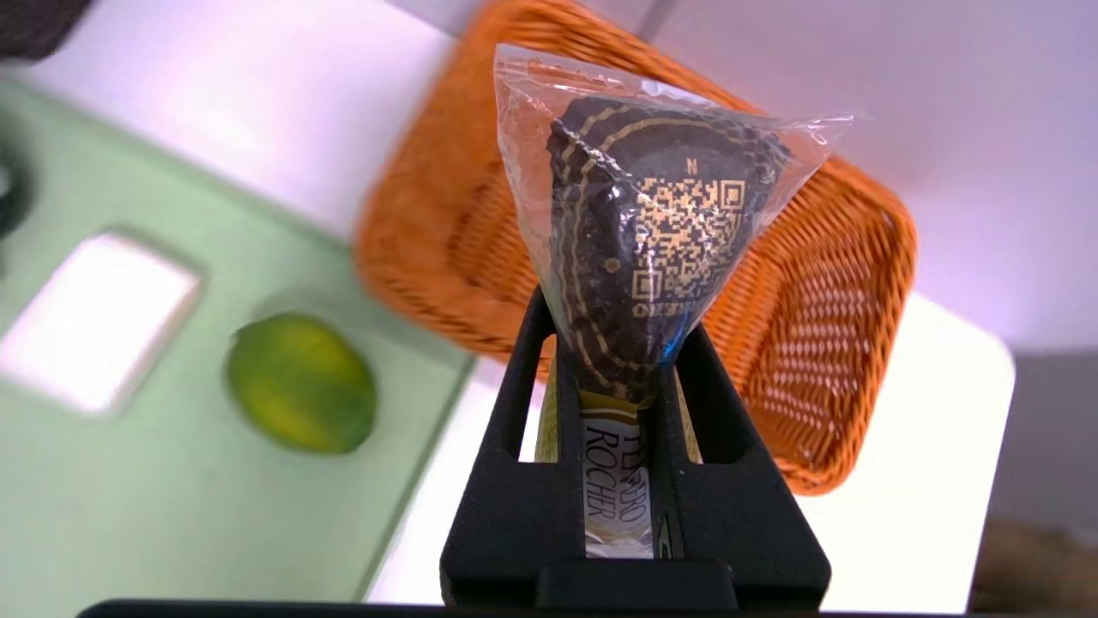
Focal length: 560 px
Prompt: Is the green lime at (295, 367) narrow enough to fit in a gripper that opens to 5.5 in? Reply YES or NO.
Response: YES

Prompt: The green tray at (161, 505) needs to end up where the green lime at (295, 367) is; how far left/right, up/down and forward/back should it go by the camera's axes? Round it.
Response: right by 3 in, up by 3 in and back by 1 in

